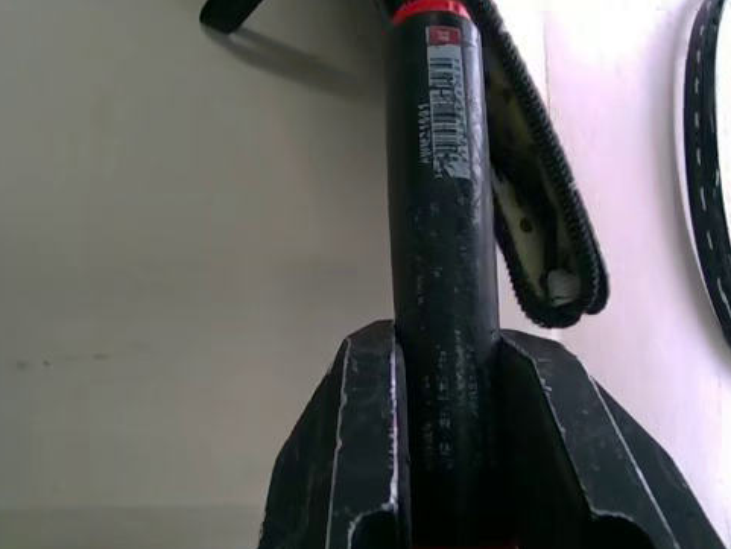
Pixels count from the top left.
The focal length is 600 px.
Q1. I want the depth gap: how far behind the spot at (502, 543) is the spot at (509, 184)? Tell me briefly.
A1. Around 51 millimetres, I think.

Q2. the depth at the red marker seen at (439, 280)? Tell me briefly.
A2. About 88 millimetres.

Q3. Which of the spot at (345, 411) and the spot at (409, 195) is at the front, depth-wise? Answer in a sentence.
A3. That's the spot at (345, 411).

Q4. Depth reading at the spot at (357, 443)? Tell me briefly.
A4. Maybe 64 millimetres.

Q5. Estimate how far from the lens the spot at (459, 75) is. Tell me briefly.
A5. 98 millimetres or so.

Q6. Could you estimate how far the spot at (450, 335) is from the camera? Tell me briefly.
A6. Roughly 85 millimetres from the viewpoint.

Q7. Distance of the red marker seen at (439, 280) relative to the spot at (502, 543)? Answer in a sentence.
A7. I'd say 37 millimetres.

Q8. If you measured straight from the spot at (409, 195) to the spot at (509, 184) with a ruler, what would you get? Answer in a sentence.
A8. It comes to 42 millimetres.

